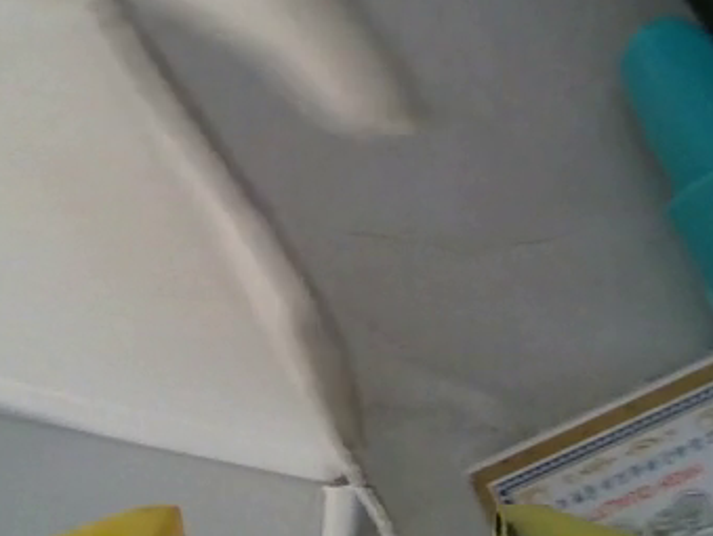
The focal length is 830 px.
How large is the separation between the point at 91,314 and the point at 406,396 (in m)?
0.09

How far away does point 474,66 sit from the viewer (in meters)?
0.20

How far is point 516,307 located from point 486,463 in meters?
0.04

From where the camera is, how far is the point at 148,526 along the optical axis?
0.08 meters

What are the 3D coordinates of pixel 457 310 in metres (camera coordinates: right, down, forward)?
(0.024, 0.010, 0.197)

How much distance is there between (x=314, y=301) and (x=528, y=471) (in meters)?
0.07

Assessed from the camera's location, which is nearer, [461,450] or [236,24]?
[461,450]

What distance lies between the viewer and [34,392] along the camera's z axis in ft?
0.71

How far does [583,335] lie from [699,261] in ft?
0.10

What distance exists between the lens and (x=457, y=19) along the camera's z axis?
0.21 meters

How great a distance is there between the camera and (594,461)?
169mm

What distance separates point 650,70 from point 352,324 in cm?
8.8

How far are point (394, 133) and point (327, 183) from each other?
0.069 ft

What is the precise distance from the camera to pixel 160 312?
8.35 inches

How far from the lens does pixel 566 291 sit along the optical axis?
0.19 metres

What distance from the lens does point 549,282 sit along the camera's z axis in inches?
7.61

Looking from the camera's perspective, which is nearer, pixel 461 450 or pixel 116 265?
pixel 461 450

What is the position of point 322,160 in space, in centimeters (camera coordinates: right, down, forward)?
(-0.9, -2.7, 20.9)

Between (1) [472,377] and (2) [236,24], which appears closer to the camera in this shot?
(1) [472,377]

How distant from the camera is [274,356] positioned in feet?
0.67

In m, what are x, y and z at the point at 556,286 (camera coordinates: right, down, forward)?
(0.046, 0.004, 0.193)
